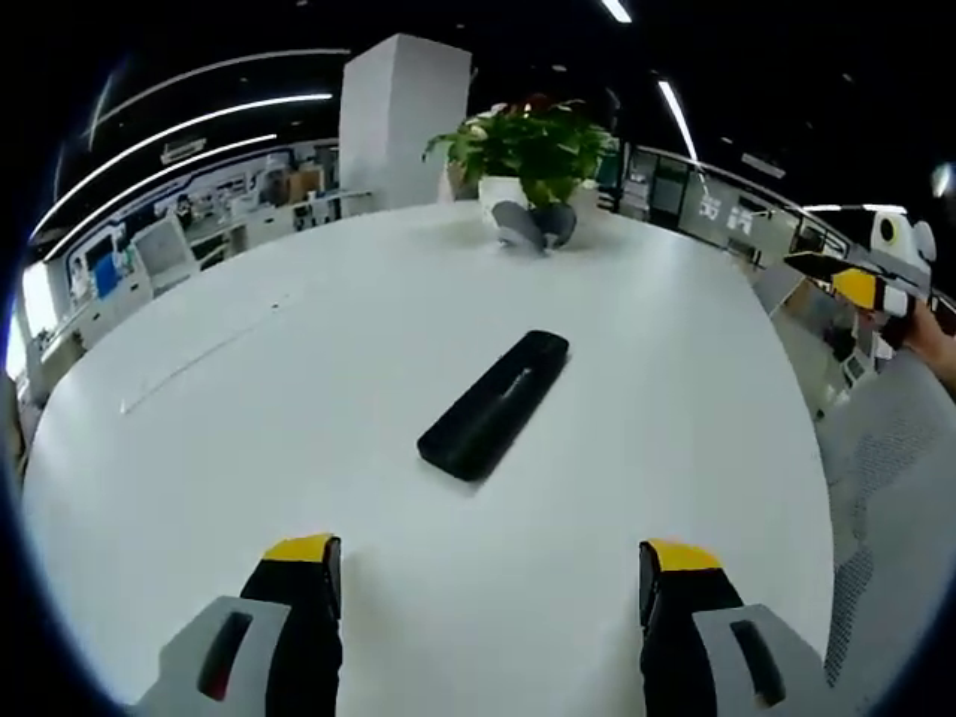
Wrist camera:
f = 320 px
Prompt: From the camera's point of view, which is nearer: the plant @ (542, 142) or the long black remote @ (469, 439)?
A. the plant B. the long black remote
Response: B

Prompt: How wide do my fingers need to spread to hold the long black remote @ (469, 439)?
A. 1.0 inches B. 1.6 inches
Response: B

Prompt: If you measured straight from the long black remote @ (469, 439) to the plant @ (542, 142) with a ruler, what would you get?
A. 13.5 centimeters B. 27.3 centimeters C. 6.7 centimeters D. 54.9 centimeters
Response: D

